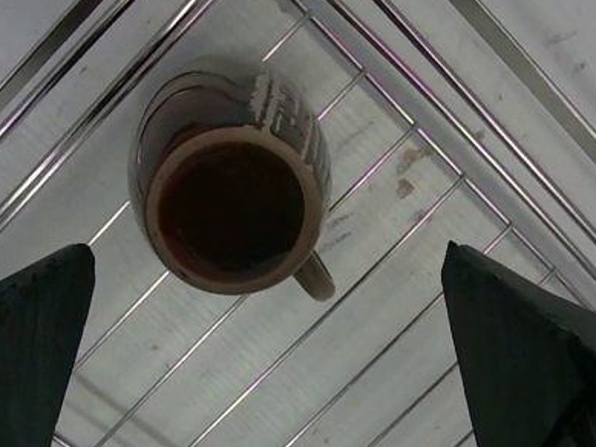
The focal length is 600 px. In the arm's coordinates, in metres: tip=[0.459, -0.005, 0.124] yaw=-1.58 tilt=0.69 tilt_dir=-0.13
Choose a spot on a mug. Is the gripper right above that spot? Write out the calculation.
Mug: pixel (229, 172)
Spot straight below the gripper: (261, 291)
Offset right in the picture ≈ -0.008 m
Offset up in the picture ≈ 0.030 m
Picture right, in the arm's axes = (cos(yaw), sin(yaw)) = (cos(-1.58), sin(-1.58)) = (-0.009, -1.000)
Picture up, in the arm's axes = (-sin(yaw), cos(yaw)) = (1.000, -0.009)
Move = offset right × picture right + offset up × picture up = -0.008 × (-0.009, -1.000) + 0.030 × (1.000, -0.009) = (0.030, 0.008) m
Goal = tip + move = (0.459, -0.005) + (0.030, 0.008) = (0.489, 0.003) m
Distance to move = √(0.030² + 0.008²) = 0.031 m
Lined up (within 0.02 m)? 0.031 ≥ 0.02, so no
